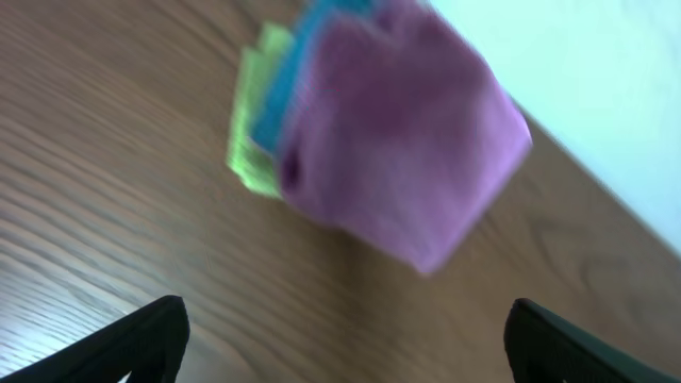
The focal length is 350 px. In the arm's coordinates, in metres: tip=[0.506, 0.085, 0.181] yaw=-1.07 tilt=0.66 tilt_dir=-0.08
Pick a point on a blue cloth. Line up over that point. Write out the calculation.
Blue cloth: pixel (266, 132)
Going straight down, the gripper lands at: (246, 253)
Error right in the image ≈ -0.002 m
Error up in the image ≈ 0.077 m
Image right, in the arm's axes = (cos(yaw), sin(yaw)) = (cos(-1.07), sin(-1.07)) = (0.480, -0.877)
Image up, in the arm's axes = (-sin(yaw), cos(yaw)) = (0.877, 0.480)
Move = error right × image right + error up × image up = -0.002 × (0.480, -0.877) + 0.077 × (0.877, 0.480) = (0.067, 0.039) m
New position = tip + move = (0.506, 0.085) + (0.067, 0.039) = (0.573, 0.124) m
Distance to move = √(0.067² + 0.039²) = 0.078 m
Lined up before moving (within 0.02 m)? 0.078 ≥ 0.02, so no
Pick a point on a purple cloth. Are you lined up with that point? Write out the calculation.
Purple cloth: pixel (408, 142)
Going straight down, the gripper lands at: (246, 253)
Error right in the image ≈ 0.082 m
Error up in the image ≈ 0.075 m
Image right, in the arm's axes = (cos(yaw), sin(yaw)) = (cos(-1.07), sin(-1.07)) = (0.480, -0.877)
Image up, in the arm's axes = (-sin(yaw), cos(yaw)) = (0.877, 0.480)
Move = error right × image right + error up × image up = 0.082 × (0.480, -0.877) + 0.075 × (0.877, 0.480) = (0.105, -0.036) m
New position = tip + move = (0.506, 0.085) + (0.105, -0.036) = (0.611, 0.049) m
Distance to move = √(0.105² + (-0.036)²) = 0.111 m
Lined up (within 0.02 m)? 0.111 ≥ 0.02, so no
